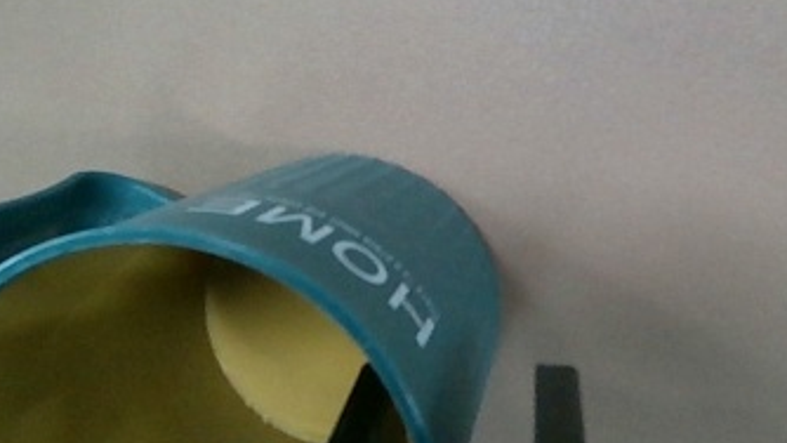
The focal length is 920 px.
Looking down from my wrist, is the teal cup @ (x=328, y=239) off to my left? Answer yes or no.
yes

